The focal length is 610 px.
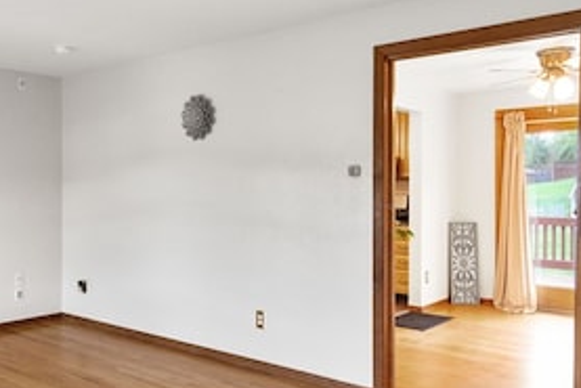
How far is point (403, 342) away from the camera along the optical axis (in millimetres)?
5410

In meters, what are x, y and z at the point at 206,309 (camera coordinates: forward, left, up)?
(4.74, 0.67, -0.89)

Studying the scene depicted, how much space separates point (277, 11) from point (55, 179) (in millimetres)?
3154

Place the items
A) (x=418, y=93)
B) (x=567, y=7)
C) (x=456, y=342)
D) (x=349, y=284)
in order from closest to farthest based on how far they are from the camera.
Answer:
(x=567, y=7), (x=349, y=284), (x=456, y=342), (x=418, y=93)

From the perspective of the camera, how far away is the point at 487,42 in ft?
11.5

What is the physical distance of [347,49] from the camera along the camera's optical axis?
4.01 meters

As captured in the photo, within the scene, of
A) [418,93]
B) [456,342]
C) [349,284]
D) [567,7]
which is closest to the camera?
[567,7]

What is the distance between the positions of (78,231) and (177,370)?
6.71 ft

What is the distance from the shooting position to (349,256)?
4021 mm

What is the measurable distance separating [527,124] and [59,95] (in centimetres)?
509

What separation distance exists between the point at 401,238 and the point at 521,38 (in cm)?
377

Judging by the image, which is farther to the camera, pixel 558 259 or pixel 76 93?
pixel 558 259

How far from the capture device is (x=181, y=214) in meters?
4.91

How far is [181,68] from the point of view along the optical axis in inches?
193

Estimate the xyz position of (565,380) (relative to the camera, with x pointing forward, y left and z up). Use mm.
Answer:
(4542, -1822, -1259)

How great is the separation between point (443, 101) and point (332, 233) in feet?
12.3

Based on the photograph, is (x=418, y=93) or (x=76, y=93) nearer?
(x=76, y=93)

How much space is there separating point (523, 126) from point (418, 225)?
159 cm

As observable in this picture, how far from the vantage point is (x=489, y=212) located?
734cm

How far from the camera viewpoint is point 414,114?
6.83 m

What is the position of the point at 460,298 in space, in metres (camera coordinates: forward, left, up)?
(7.22, -1.83, -1.15)

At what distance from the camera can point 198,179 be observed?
4796 millimetres

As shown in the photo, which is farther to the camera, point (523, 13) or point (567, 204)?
point (567, 204)
